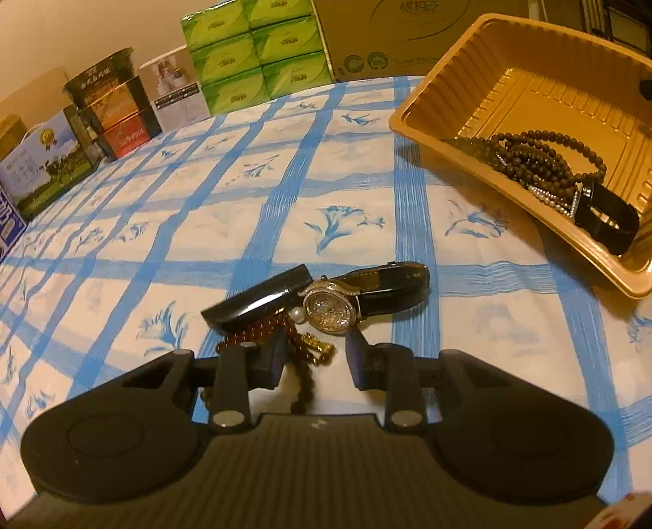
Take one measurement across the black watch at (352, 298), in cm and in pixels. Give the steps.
Physical size ≈ 7.2 cm
Edges: (304, 312), (429, 276)
Size in pixels = √((429 − 304)² + (312 − 276)²) = 130 px
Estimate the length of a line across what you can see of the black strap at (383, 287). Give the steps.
Physical size ≈ 2.7 cm
Edges: (379, 266), (389, 313)
Size in pixels = √((389 − 379)² + (313 − 266)²) = 48 px
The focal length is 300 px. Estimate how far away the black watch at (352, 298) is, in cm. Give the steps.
Distance from the camera = focal length × physical size / size in pixels = 300 × 7.2 / 130 = 16.6 cm
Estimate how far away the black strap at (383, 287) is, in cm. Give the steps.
Distance from the camera = focal length × physical size / size in pixels = 300 × 2.7 / 48 = 16.9 cm
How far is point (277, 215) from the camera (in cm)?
26.3
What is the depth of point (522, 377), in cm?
12.2
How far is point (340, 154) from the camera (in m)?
0.317
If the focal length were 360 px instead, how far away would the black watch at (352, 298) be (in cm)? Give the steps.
Distance from the camera = focal length × physical size / size in pixels = 360 × 7.2 / 130 = 19.9 cm
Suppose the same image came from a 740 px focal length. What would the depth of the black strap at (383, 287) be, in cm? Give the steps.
Distance from the camera = focal length × physical size / size in pixels = 740 × 2.7 / 48 = 41.6 cm
